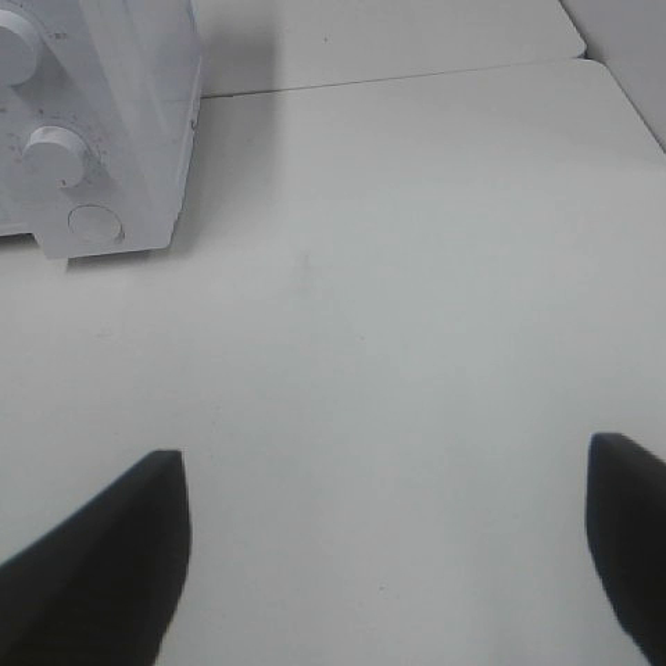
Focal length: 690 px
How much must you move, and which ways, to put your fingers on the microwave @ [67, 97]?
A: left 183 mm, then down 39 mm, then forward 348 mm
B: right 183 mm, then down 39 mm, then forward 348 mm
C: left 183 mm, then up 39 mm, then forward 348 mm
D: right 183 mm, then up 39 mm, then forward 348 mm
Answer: C
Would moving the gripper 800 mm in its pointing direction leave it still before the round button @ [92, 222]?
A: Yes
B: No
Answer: B
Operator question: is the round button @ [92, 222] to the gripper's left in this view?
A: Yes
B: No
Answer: A
